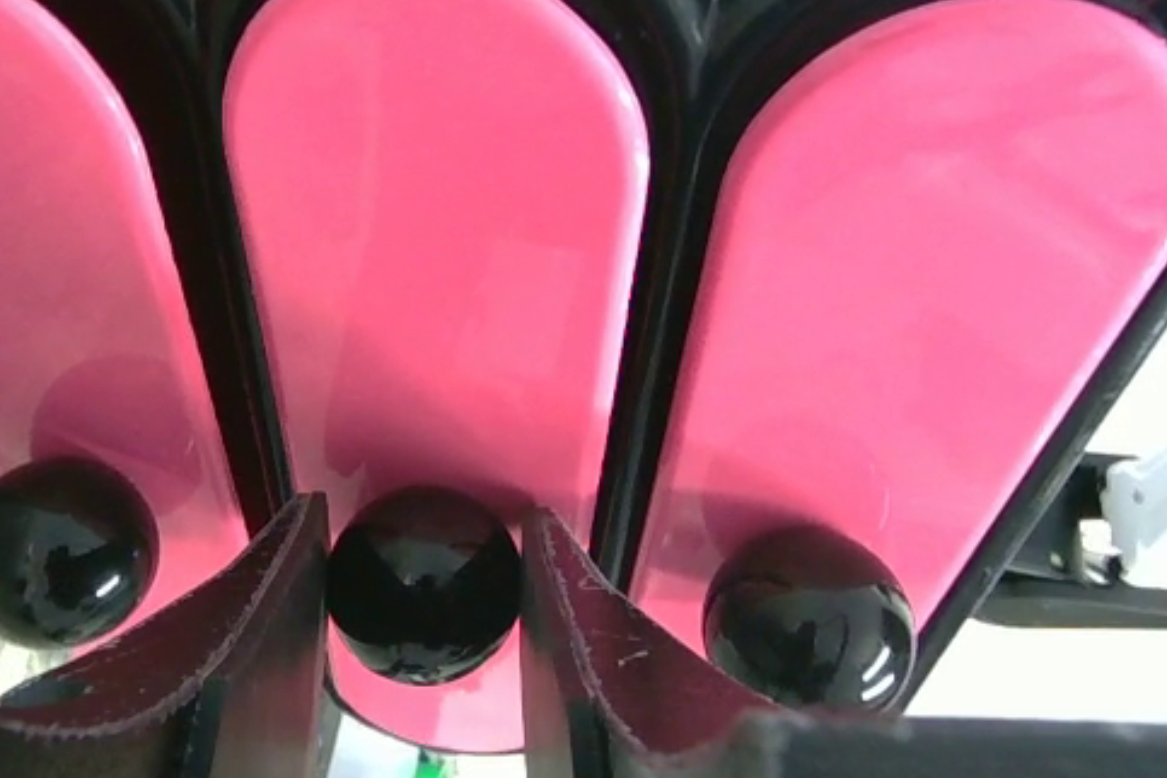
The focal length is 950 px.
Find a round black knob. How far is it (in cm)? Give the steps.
Pixel: (56, 540)
Opposite edges: (55, 462), (55, 646)
Span in the image = 646 - 462 = 184 px
Actual span ≈ 2.9 cm
Distance from the camera = focal length × actual span / span in the image = 950 × 2.9 / 184 = 15.0 cm
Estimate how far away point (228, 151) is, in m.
0.115
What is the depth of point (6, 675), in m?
0.202
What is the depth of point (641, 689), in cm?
7.7
